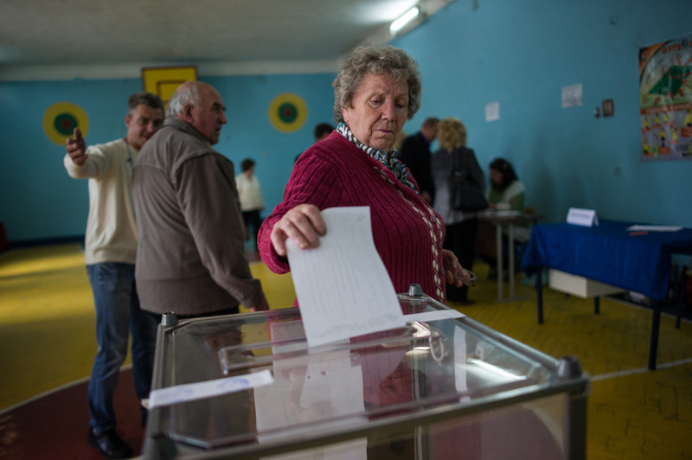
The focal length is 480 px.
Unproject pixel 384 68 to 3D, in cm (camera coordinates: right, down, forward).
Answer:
(10, -42, 125)

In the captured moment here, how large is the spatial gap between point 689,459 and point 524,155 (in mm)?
3805

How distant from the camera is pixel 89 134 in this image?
33.1ft

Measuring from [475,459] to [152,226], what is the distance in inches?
61.0

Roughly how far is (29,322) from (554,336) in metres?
4.64

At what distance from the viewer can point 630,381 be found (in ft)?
8.71

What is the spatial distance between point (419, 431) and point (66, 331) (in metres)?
4.48

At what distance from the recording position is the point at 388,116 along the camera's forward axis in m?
1.24

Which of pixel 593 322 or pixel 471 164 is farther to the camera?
pixel 471 164

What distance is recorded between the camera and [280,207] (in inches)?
40.4

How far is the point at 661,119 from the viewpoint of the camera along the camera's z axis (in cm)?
356

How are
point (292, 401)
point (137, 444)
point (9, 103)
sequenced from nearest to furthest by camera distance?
point (292, 401)
point (137, 444)
point (9, 103)

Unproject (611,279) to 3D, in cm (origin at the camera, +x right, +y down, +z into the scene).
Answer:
(167, 31, 305)

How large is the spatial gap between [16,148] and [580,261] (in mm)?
10638

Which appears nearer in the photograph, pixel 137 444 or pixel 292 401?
pixel 292 401

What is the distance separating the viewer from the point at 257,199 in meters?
8.17

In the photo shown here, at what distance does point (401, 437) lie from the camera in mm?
549

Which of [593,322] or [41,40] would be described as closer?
[593,322]

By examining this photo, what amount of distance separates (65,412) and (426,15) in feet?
21.9

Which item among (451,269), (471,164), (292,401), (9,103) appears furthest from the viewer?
(9,103)

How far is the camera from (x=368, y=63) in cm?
125

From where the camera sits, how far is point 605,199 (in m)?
4.22

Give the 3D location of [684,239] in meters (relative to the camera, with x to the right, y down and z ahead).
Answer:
(1.95, 0.06, 2.79)
